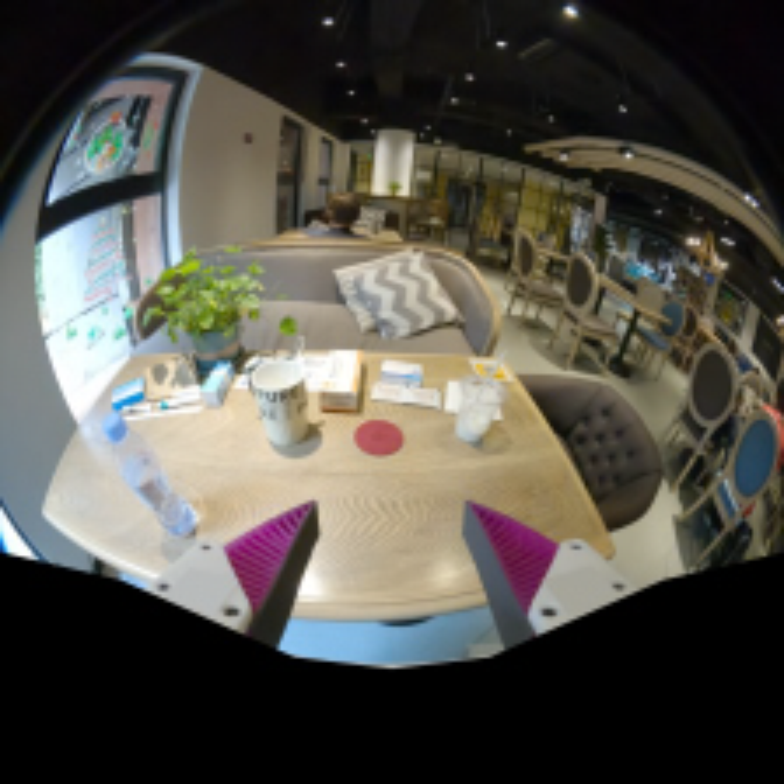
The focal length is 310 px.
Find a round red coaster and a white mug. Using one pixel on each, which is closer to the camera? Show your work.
Round red coaster: pixel (376, 435), depth ≈ 55.9 cm
White mug: pixel (278, 386), depth ≈ 47.3 cm
Compare the depths: 47.3 < 55.9
Closer to the camera: white mug
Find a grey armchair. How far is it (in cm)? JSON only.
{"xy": [617, 460], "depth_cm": 72.3}
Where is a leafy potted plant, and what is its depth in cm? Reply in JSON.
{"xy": [208, 302], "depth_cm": 54.4}
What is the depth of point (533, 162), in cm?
421.2
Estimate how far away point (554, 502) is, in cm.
45.6
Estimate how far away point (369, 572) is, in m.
0.35
